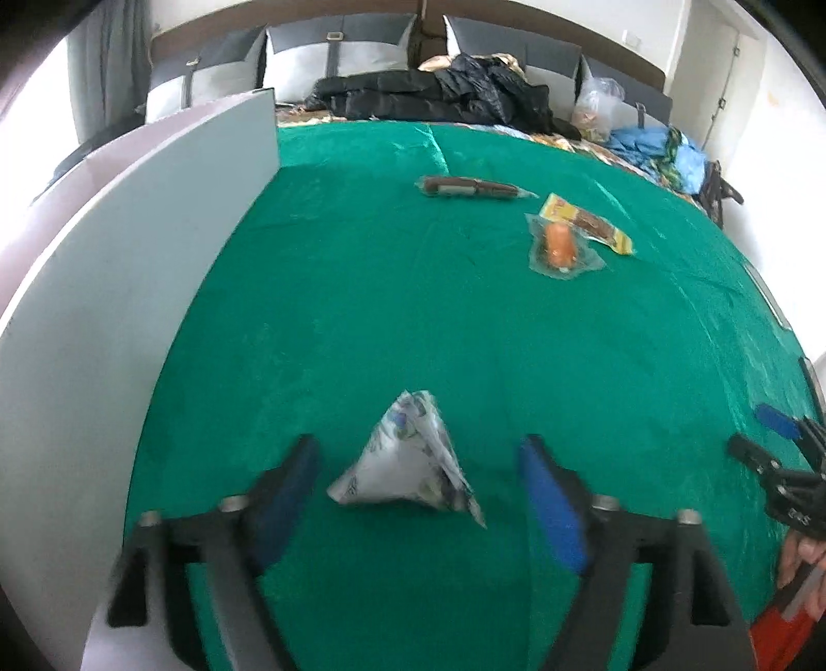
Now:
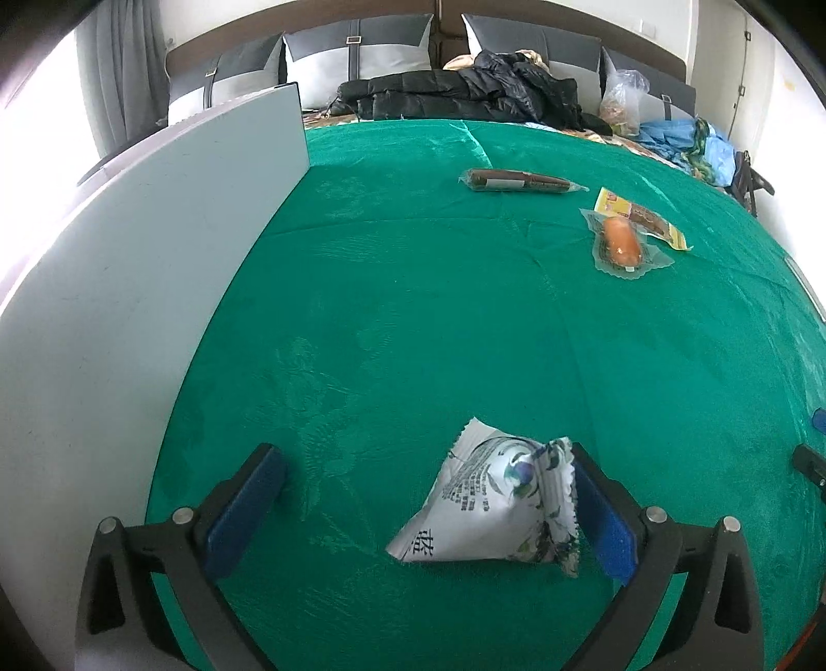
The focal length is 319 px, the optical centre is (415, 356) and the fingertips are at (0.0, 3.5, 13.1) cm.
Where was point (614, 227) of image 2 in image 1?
[553, 231]
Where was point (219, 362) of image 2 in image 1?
[196, 344]
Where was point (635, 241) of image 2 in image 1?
[572, 244]
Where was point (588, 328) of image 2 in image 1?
[513, 321]
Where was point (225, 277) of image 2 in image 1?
[202, 269]
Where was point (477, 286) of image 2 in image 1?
[417, 283]
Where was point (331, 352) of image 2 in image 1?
[290, 336]
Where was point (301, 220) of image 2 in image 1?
[269, 219]
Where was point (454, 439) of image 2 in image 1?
[387, 407]
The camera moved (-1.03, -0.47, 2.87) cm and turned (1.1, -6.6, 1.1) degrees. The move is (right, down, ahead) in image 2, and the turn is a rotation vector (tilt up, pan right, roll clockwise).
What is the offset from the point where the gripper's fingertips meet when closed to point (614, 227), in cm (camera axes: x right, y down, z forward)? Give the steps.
Same point in image 1: (553, 231)
Lens distortion: too large to triangulate
Estimated depth ~ 18.4 cm
Right of the camera ~ 14.3 cm
Down from the camera ~ -9.3 cm
From the fingertips = (right, down, depth) - fingertips = (14.3, -9.3, 18.4) - (0.0, 3.5, 13.1) = (14.3, -12.8, 5.3) cm
If I closed now, would that point be between the fingertips? no
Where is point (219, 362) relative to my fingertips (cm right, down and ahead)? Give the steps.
Same point in image 1: (196, 344)
Lens distortion: too large to triangulate
Estimated depth ~ 13.8 cm
Right of the camera ~ -9.9 cm
Down from the camera ~ 0.3 cm
From the fingertips = (right, down, depth) - fingertips = (-9.9, 0.3, 13.8) - (0.0, 3.5, 13.1) = (-9.9, -3.2, 0.7) cm
If I closed now, would that point be between the fingertips? no
